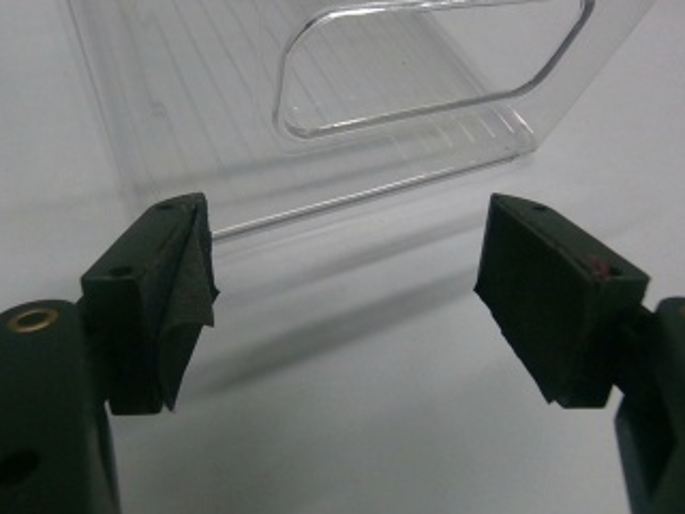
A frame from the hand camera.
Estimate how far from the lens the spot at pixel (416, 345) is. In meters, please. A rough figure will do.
I'd say 0.14 meters.
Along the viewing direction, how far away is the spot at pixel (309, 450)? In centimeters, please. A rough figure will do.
Looks like 11 centimeters.
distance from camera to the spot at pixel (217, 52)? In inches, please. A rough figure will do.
I'd estimate 7 inches.
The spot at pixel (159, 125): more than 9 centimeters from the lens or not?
Yes
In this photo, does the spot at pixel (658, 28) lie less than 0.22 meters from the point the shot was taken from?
No
